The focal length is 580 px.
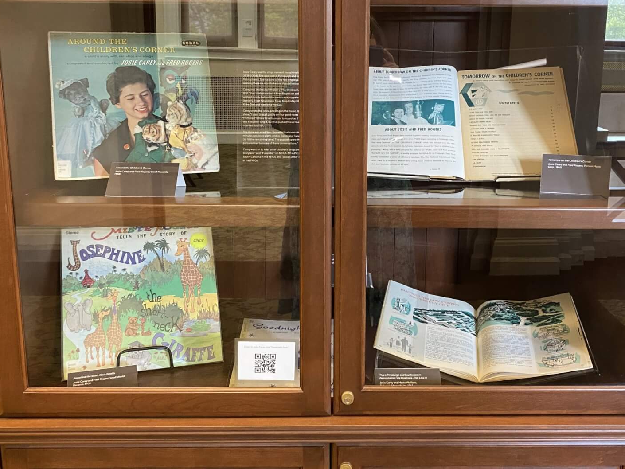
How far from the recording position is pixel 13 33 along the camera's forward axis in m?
0.94

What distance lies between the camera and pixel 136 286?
43.7 inches

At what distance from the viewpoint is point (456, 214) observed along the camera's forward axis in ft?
3.31

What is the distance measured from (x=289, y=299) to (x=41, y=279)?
44 cm

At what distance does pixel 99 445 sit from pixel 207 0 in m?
0.78

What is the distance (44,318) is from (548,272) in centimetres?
93

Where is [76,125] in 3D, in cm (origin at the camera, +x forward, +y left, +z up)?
(104, 42, 20)

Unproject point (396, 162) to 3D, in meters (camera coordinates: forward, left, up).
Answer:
(1.03, -0.15, 0.13)

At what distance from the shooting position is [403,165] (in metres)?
1.04

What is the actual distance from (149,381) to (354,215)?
48 centimetres

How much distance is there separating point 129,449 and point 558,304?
832 mm

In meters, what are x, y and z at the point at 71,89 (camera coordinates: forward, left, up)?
(1.03, 0.42, 0.26)

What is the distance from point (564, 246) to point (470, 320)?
23cm

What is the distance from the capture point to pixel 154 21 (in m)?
0.98

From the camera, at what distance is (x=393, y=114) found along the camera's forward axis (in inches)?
40.5

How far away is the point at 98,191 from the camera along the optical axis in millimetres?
1040

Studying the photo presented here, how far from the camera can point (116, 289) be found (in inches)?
43.7

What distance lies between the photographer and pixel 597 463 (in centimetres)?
102
